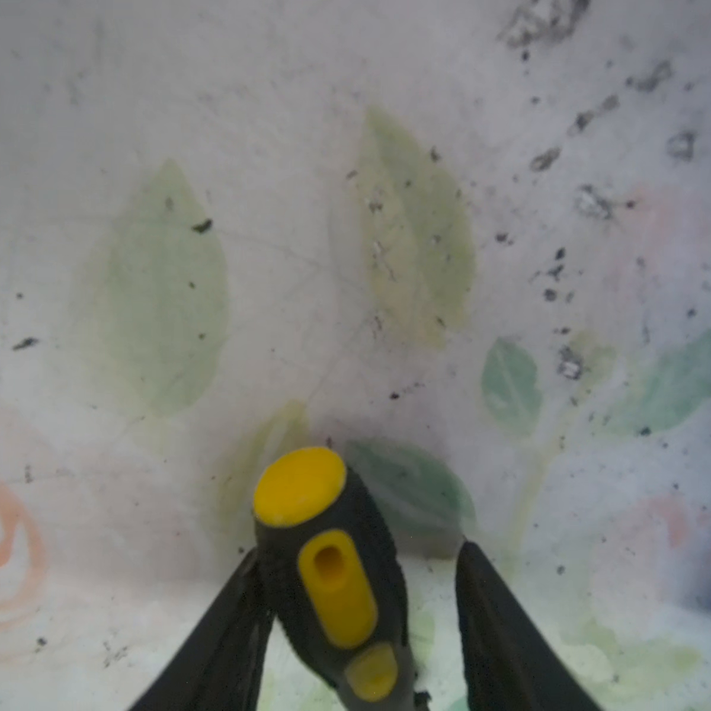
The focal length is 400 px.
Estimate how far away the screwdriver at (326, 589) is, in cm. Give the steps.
Actual span ≈ 2.6 cm
Edges: (269, 606), (400, 569)
Span in pixels = √((400 − 269)² + (606 − 569)²) = 136 px
Distance = focal length × actual span ÷ span in pixels = 400 × 2.6 ÷ 136 = 7.6 cm
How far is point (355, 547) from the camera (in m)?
0.074
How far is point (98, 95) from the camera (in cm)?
6.7
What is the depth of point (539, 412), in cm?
8.9
